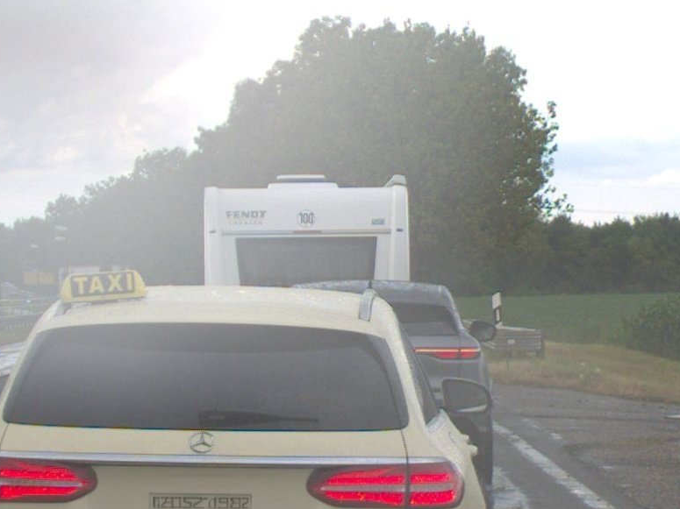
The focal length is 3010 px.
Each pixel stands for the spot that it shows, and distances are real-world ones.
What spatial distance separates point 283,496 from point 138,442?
474mm

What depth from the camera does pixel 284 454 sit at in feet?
30.1

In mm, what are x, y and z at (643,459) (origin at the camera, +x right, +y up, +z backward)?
(2637, -1770, -26138)

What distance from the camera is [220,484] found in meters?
9.20

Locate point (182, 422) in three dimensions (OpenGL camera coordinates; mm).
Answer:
(-482, -514, -9211)

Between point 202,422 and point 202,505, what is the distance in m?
0.26

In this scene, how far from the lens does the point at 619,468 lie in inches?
973

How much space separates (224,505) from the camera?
30.3 ft

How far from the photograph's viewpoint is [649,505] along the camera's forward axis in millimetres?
20299

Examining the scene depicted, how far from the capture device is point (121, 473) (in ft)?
30.1

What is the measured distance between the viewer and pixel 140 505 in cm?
923

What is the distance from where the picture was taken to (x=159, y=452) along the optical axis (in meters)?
9.14

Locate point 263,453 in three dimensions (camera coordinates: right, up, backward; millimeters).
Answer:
(-232, -605, -9169)

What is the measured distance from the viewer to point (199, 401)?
9.16 m
